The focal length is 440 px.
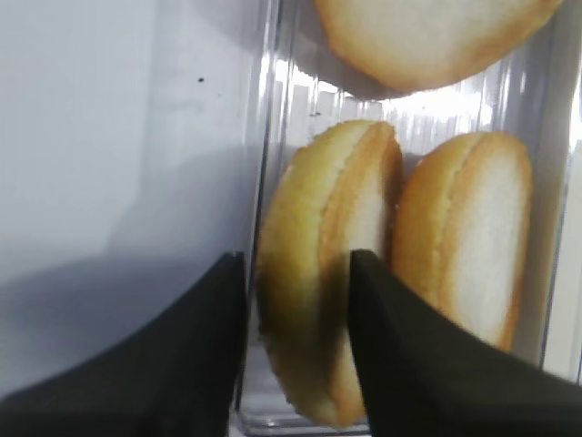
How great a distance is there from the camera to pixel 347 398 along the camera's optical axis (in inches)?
4.75

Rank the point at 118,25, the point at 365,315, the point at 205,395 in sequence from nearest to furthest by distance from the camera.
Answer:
the point at 205,395 → the point at 365,315 → the point at 118,25

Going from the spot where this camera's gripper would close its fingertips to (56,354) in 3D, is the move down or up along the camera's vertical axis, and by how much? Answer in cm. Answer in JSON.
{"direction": "down", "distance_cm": 3.0}

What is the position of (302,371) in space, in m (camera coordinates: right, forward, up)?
(0.003, 0.115, -0.045)

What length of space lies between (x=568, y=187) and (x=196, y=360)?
0.564ft

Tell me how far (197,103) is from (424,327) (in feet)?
0.41

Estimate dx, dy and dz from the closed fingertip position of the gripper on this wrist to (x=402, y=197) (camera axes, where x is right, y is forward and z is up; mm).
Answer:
(34, 21, 28)

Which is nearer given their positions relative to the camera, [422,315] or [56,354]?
[422,315]

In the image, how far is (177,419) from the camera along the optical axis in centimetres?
5.8

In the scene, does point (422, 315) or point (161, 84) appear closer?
point (422, 315)

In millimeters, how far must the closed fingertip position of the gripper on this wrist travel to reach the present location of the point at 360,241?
24

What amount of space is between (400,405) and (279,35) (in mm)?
146

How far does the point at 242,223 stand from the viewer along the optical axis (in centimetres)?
17.9

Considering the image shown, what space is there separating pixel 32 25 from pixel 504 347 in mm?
206

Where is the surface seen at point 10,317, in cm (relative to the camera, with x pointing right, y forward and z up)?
(-10.2, 16.2, -4.3)

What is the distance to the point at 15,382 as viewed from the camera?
164 millimetres

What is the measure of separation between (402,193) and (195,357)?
93mm

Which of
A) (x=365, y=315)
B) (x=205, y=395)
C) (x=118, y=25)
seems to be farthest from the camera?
(x=118, y=25)

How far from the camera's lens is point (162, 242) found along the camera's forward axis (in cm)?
17.3

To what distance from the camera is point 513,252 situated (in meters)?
0.17

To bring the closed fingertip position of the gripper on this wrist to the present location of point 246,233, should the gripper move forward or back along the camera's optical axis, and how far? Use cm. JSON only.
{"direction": "forward", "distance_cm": 5.9}

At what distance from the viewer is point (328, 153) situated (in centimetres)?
11.9

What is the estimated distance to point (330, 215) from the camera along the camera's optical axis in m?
0.11

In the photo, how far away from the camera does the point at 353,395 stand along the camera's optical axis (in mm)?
123

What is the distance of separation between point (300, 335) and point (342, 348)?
1.4 centimetres

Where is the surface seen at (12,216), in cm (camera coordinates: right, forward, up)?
(-10.0, 16.0, -0.7)
